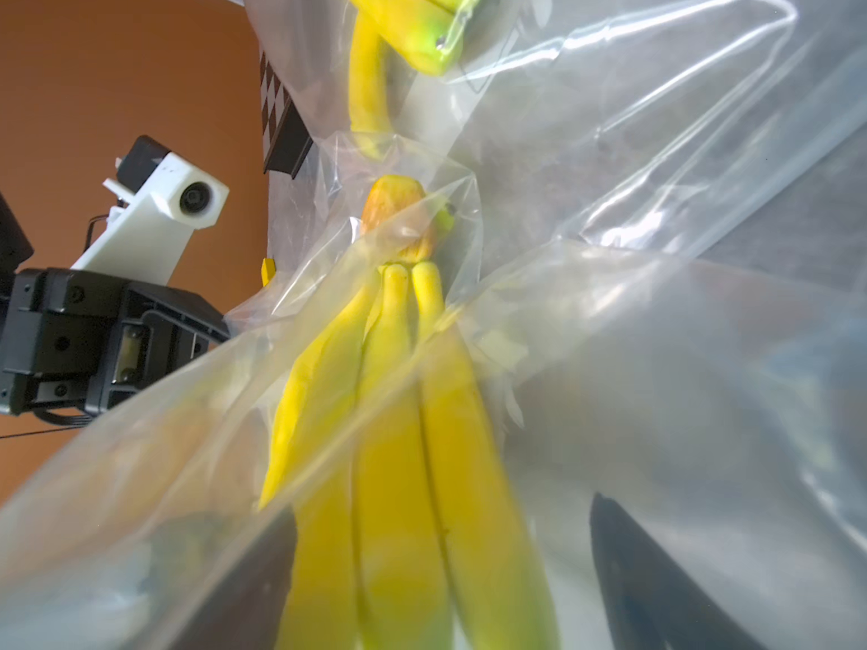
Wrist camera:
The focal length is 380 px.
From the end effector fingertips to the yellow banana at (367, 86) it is 27.0 centimeters.
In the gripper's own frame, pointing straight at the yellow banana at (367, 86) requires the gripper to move up.
